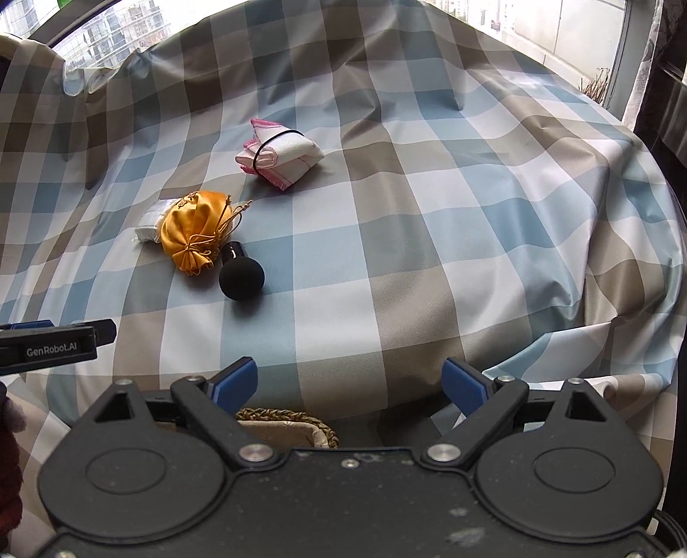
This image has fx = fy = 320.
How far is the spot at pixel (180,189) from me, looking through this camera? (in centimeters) 37 centimetres
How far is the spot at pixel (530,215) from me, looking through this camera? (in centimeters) 29 centimetres
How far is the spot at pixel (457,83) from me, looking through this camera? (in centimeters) 43 centimetres
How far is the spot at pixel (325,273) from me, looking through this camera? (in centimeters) 27 centimetres
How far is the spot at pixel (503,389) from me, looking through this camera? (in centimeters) 8 centimetres
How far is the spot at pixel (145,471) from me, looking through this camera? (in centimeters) 4 centimetres
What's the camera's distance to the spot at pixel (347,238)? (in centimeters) 29 centimetres
